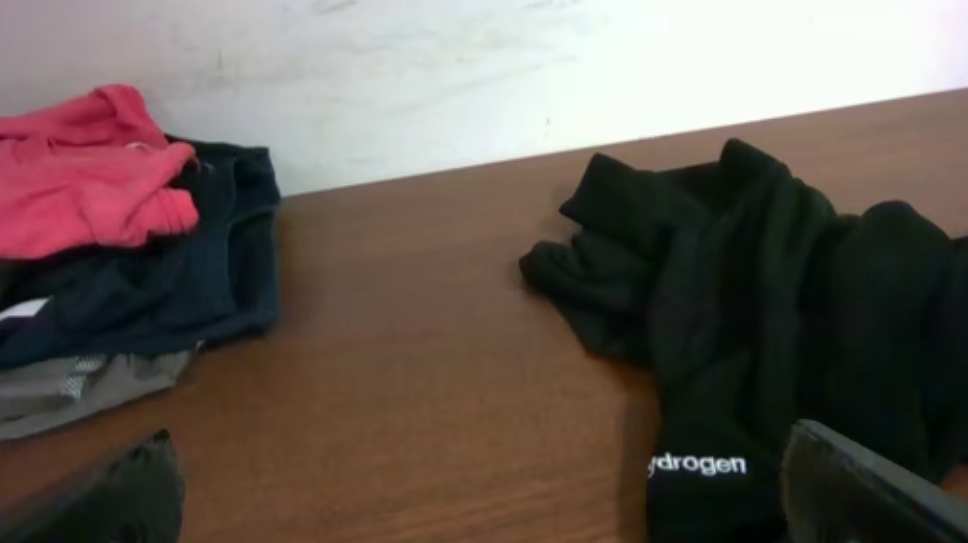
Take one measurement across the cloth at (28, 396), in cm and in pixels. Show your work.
True size ≈ 4.0 cm
Opposite edges: (21, 368), (37, 433)
Apparent size = √((37 - 21)² + (433 - 368)²) = 67 px
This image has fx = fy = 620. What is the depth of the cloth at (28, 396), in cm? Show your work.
Distance from the camera = focal length · true size / apparent size = 620 · 4.0 / 67 = 37.0 cm
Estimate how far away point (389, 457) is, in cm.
31.8
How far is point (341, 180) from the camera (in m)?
0.625
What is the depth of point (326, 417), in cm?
34.9
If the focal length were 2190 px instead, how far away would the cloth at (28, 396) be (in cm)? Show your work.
Distance from the camera = focal length · true size / apparent size = 2190 · 4.0 / 67 = 130.7 cm
